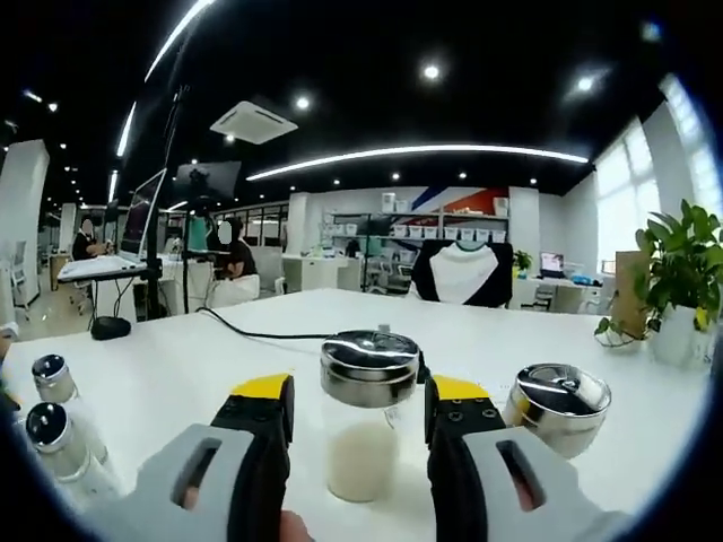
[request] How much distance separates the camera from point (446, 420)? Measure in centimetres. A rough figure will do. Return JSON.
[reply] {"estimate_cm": 7}
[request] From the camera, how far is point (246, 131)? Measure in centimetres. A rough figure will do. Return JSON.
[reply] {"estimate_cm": 255}
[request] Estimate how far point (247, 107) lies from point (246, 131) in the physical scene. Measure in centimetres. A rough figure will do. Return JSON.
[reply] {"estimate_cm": 63}
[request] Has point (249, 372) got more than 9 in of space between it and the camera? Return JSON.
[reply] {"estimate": true}
